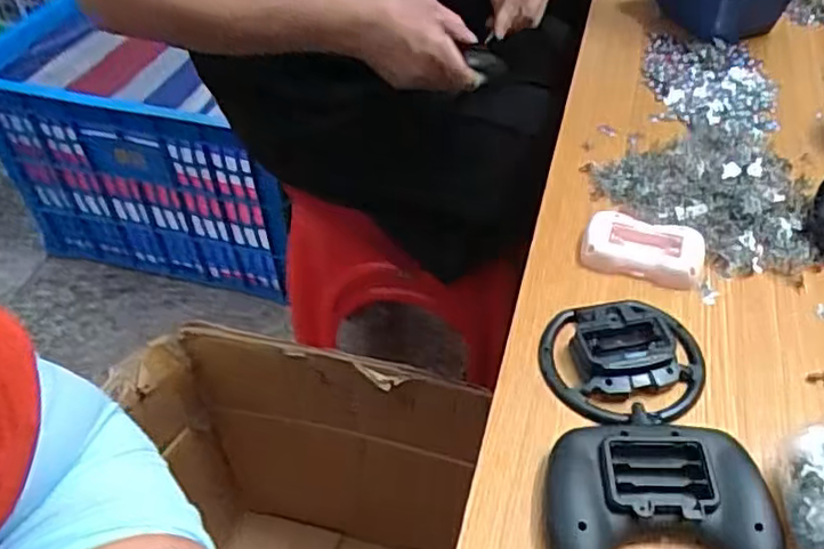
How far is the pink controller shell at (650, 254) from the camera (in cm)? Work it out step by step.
Endpoints: (582, 236), (705, 263)
True size ≈ 9.3 cm
Size in pixels = √((705 − 582)² + (263 − 236)²) = 126 px
Focal length ≈ 720 px
Distance = focal length × true size / size in pixels = 720 × 9.3 / 126 = 53.1 cm
